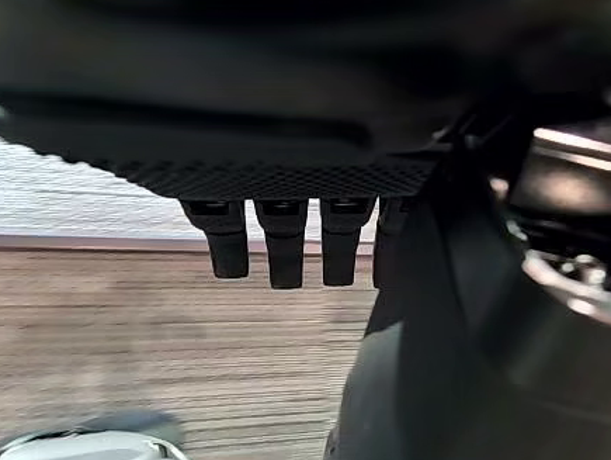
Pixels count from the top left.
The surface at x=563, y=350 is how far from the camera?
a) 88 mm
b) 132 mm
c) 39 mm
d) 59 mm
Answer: d
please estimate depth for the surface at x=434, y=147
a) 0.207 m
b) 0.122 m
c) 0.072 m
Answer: c
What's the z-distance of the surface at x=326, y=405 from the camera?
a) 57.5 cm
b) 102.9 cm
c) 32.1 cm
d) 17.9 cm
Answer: a
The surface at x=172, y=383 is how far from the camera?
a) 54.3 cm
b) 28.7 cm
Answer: a
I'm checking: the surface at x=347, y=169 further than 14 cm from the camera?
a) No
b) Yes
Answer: a
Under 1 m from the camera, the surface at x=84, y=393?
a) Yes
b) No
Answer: a
